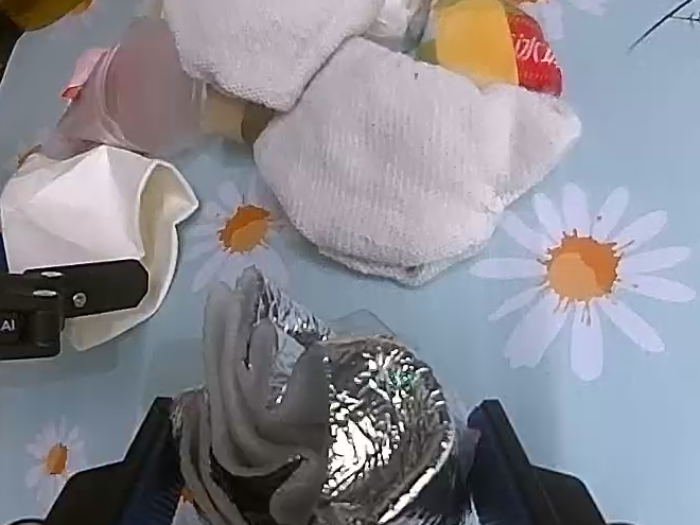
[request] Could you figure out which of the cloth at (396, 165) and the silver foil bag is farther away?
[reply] cloth
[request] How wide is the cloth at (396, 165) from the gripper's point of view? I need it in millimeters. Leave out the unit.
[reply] 72
